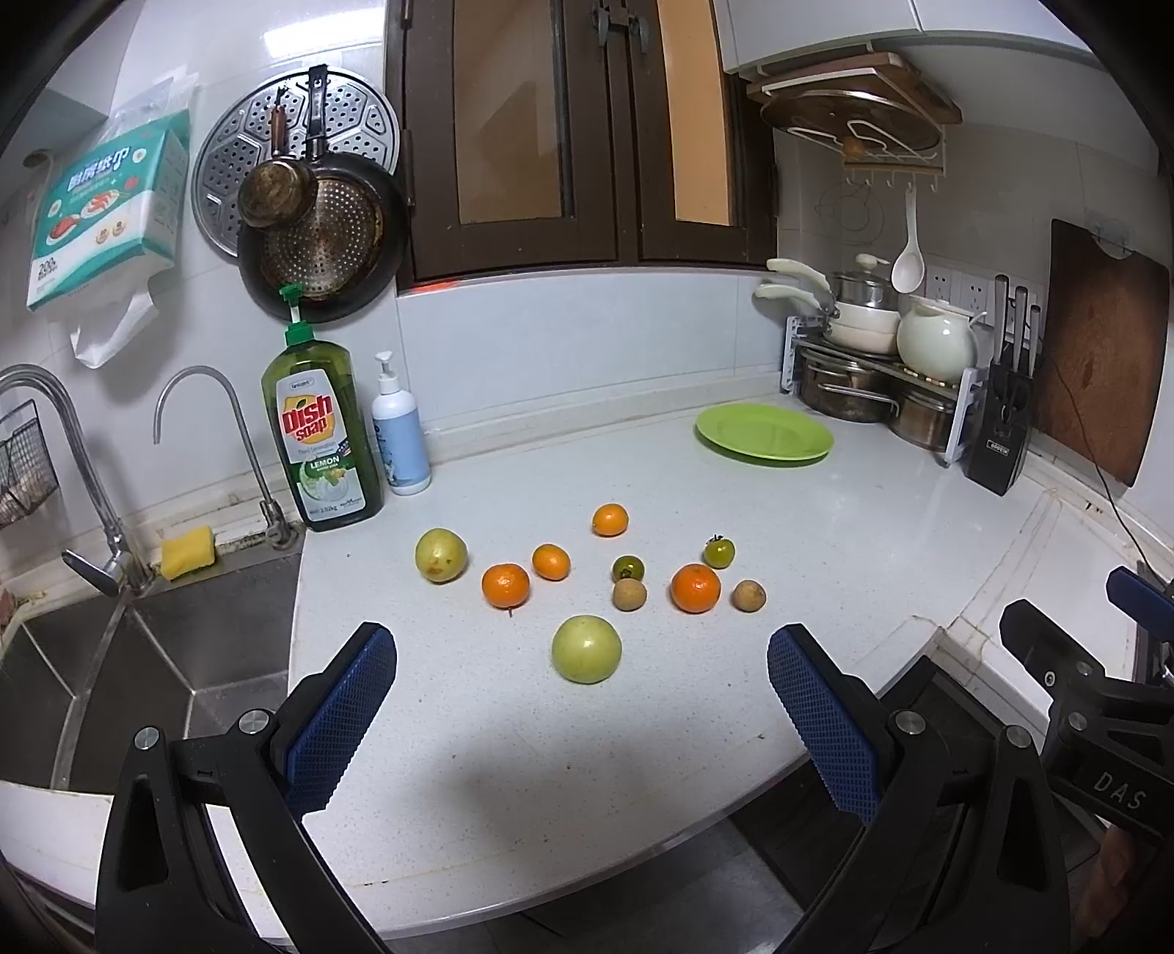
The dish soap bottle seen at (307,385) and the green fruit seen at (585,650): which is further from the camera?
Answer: dish soap bottle
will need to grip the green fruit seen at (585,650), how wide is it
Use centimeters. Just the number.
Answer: 4.8
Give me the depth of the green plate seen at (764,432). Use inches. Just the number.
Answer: 26.9
